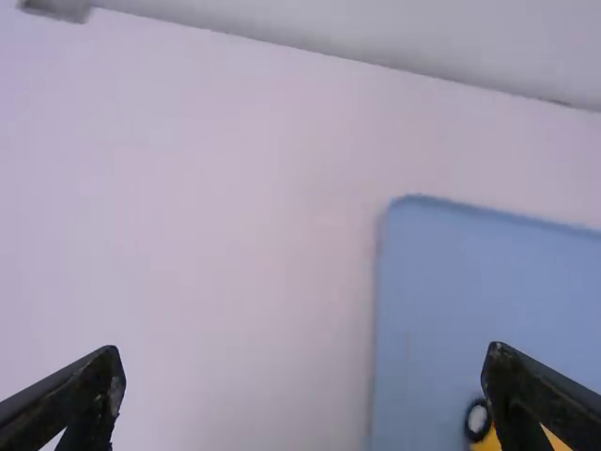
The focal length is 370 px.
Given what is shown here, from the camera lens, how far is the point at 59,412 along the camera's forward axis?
0.234 ft

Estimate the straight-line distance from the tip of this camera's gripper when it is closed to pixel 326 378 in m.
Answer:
0.172

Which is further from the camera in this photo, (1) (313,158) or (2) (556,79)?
(2) (556,79)

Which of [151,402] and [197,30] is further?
[197,30]

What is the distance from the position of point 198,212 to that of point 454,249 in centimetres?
21.4

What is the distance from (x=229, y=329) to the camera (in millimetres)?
258

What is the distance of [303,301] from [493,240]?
0.179 m

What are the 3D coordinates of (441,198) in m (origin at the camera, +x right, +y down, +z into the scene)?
(0.124, -0.027, 0.325)

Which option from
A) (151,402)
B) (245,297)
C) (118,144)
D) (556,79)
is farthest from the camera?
(556,79)

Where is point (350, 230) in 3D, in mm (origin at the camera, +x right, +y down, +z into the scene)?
(41, 1, 308)

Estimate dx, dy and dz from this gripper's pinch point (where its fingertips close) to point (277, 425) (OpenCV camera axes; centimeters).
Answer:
(-1.6, 9.1, 14.0)

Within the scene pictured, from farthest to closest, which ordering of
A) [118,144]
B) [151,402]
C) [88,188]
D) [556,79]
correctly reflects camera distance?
[556,79], [118,144], [88,188], [151,402]

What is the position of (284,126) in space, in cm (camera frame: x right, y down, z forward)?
(-1.7, -9.8, 34.9)

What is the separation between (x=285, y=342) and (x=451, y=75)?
1.209 ft

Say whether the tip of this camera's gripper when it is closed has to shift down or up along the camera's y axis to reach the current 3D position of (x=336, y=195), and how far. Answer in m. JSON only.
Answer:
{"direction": "up", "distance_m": 0.064}

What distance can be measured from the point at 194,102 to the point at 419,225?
23.4cm

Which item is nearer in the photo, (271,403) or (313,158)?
(271,403)

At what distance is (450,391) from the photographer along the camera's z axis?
258 mm

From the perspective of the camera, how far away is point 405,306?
0.281 meters

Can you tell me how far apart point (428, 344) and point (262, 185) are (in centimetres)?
18.2

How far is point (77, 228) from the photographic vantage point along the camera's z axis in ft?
0.899

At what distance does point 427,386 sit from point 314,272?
0.114m

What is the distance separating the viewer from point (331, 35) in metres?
0.410

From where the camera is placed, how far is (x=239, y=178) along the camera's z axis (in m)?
0.315

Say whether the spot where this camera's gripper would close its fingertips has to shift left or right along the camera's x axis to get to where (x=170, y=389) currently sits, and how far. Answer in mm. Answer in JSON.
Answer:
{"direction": "left", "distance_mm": 85}

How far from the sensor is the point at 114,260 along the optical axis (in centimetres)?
26.7

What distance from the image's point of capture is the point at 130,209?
0.944 feet
